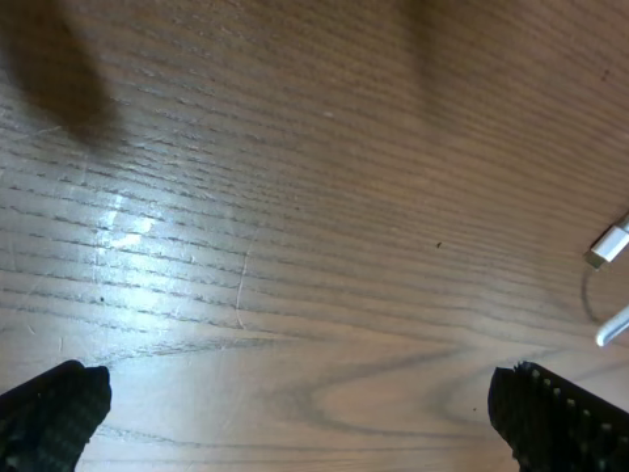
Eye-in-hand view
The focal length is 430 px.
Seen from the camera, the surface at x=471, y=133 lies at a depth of sixteen centimetres.
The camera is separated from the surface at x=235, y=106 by thirteen centimetres.
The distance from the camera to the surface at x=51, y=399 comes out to eight centimetres.
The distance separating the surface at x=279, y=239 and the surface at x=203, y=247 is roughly three centimetres.
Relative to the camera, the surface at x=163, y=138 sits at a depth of thirteen centimetres.
